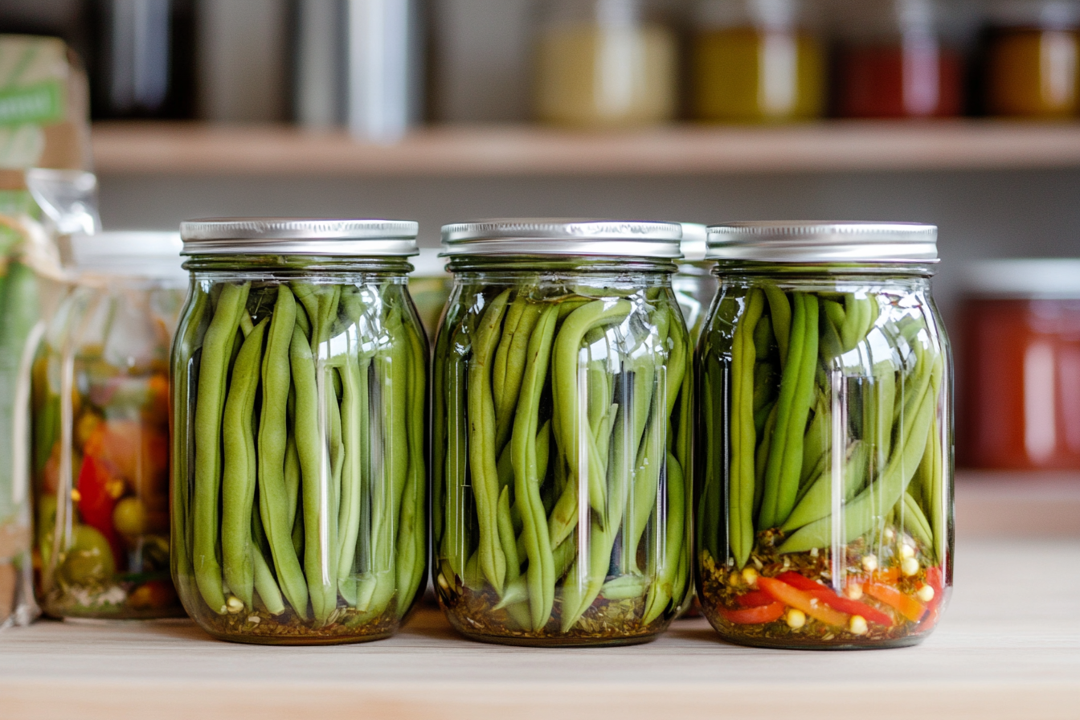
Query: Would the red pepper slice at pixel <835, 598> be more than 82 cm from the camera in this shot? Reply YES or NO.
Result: NO
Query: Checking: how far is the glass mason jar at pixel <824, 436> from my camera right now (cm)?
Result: approx. 64.7 cm
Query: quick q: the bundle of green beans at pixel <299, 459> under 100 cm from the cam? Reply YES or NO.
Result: YES
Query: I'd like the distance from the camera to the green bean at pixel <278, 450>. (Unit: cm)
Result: approx. 64.7 cm
